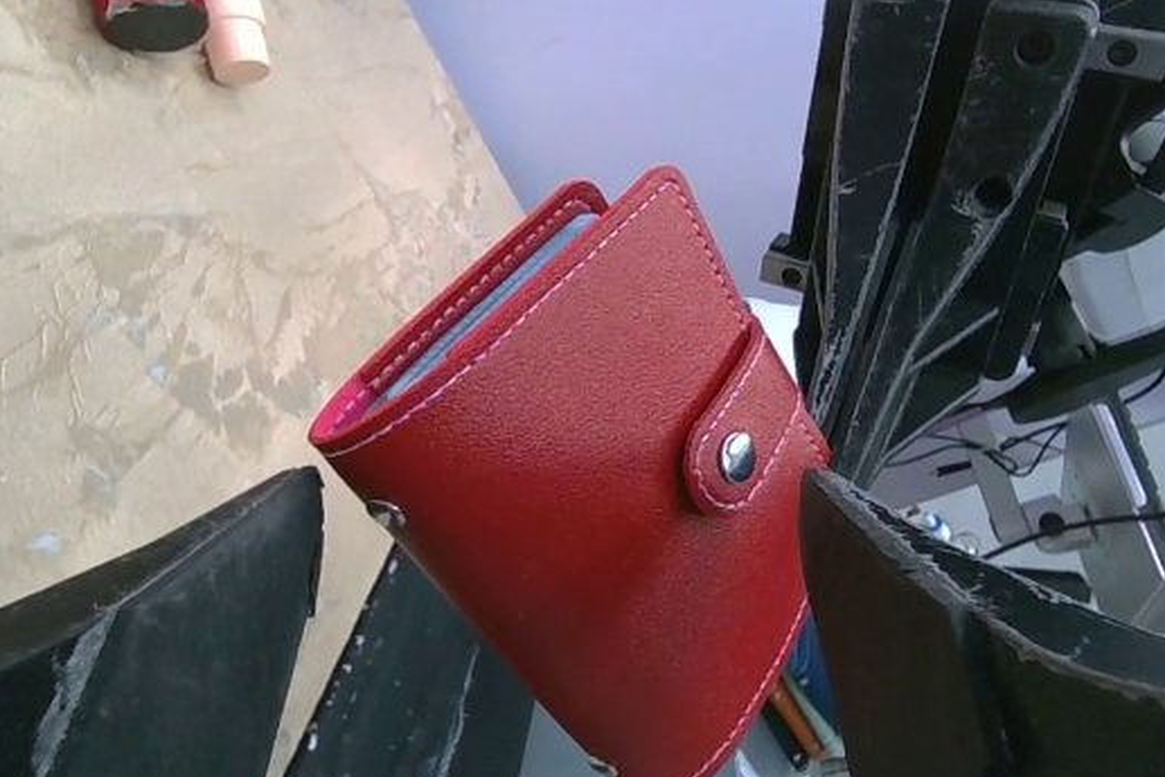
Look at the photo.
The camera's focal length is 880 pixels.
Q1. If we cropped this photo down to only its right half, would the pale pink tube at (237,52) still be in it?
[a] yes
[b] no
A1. b

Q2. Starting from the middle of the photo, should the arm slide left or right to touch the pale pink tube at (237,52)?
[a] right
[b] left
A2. b

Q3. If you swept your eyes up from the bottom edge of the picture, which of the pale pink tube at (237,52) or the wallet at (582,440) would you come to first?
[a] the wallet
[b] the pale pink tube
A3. a

